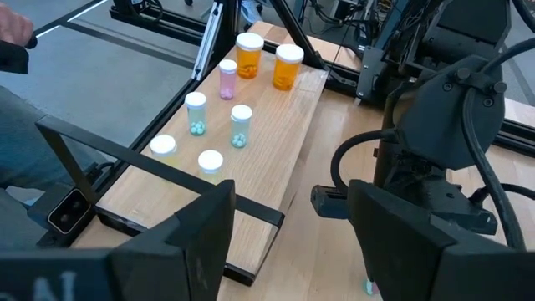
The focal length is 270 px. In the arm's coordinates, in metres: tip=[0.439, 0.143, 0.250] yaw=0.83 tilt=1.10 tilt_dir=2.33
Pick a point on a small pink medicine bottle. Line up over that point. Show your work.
Small pink medicine bottle: at (227, 63)
Where the gripper would land: below the picture
Offset right in the picture ≈ -0.051 m
Offset up in the picture ≈ 0.307 m
Picture right, in the arm's axes = (cos(yaw), sin(yaw)) = (cos(0.83), sin(0.83)) = (0.675, 0.738)
Picture up, in the arm's axes = (-sin(yaw), cos(yaw)) = (-0.738, 0.675)
Move = offset right * picture right + offset up * picture up = -0.051 * (0.675, 0.738) + 0.307 * (-0.738, 0.675) = (-0.261, 0.170) m
New position = tip + move = (0.439, 0.143) + (-0.261, 0.170) = (0.178, 0.313) m
Length of the move = sqrt((-0.261)^2 + 0.170^2) = 0.311 m
Lined up before moving (within 0.02 m)? 0.311 >= 0.02, so no
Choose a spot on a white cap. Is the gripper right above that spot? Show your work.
White cap: at (249, 41)
Where the gripper would land: below the picture
Offset right in the picture ≈ -0.022 m
Offset up in the picture ≈ 0.374 m
Picture right, in the arm's axes = (cos(yaw), sin(yaw)) = (cos(0.83), sin(0.83)) = (0.675, 0.738)
Picture up, in the arm's axes = (-sin(yaw), cos(yaw)) = (-0.738, 0.675)
Move = offset right * picture right + offset up * picture up = -0.022 * (0.675, 0.738) + 0.374 * (-0.738, 0.675) = (-0.291, 0.236) m
New position = tip + move = (0.439, 0.143) + (-0.291, 0.236) = (0.148, 0.379) m
Length of the move = sqrt((-0.291)^2 + 0.236^2) = 0.375 m
Lined up (within 0.02 m)? 0.375 >= 0.02, so no
